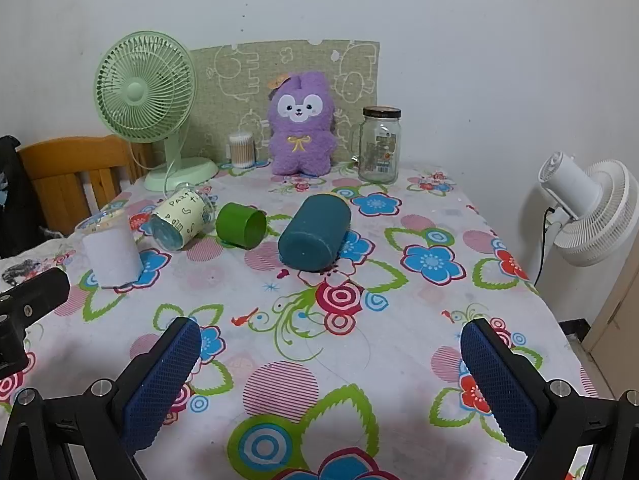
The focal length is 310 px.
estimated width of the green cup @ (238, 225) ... 2.6 inches.
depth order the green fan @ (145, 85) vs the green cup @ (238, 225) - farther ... The green fan.
